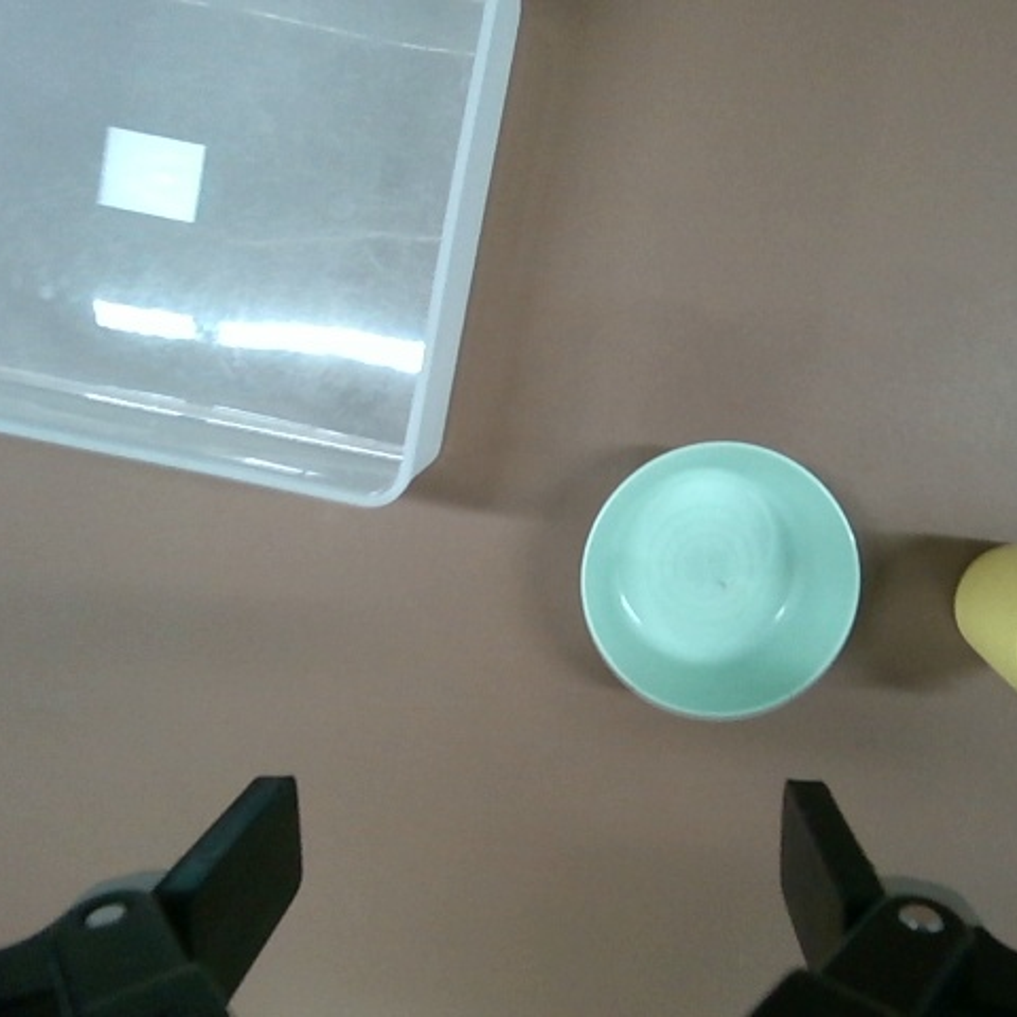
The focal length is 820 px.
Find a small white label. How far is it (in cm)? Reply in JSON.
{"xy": [153, 174], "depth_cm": 37.6}
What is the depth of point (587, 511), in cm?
39.4
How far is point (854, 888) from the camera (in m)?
0.12
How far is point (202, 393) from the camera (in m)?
0.39
